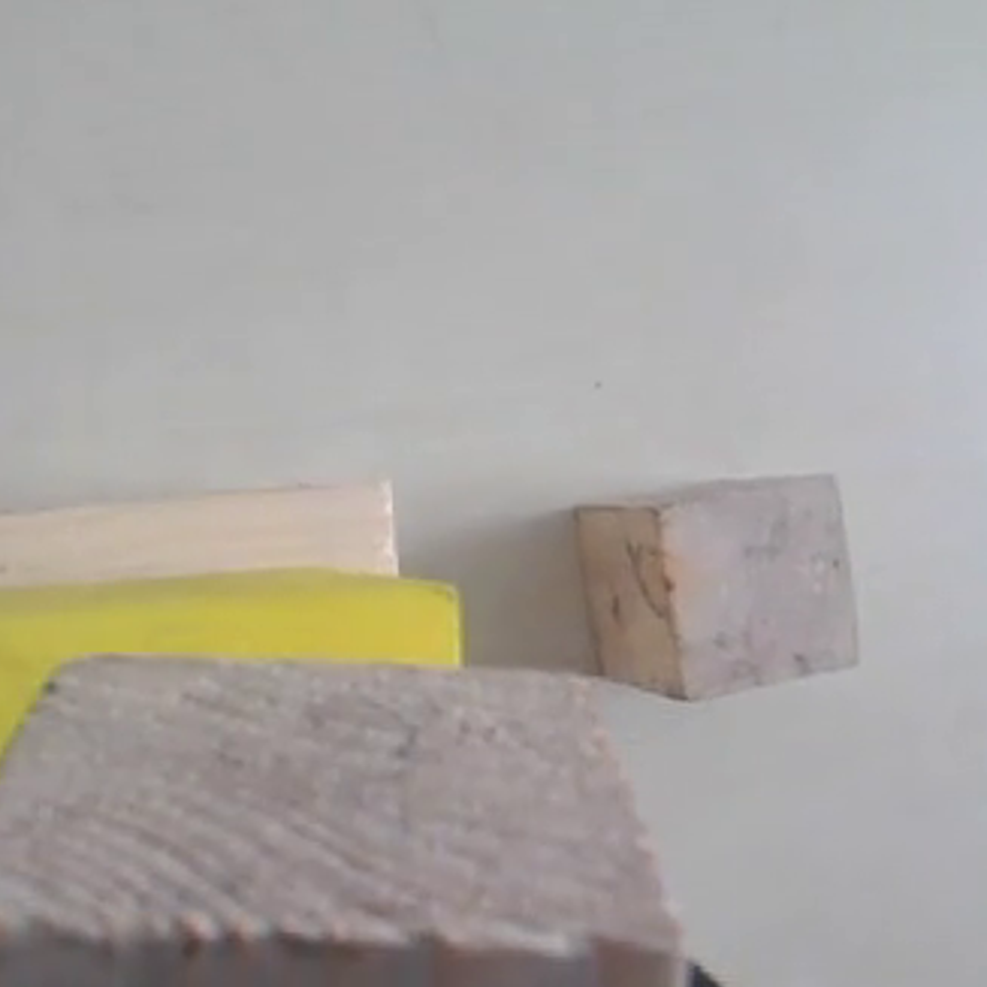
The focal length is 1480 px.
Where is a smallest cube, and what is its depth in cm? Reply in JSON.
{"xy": [713, 581], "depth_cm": 28.9}
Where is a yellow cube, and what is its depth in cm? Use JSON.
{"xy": [4, 635], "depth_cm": 16.3}
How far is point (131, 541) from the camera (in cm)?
22.5
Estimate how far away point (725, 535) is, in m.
0.289
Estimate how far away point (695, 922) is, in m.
0.340
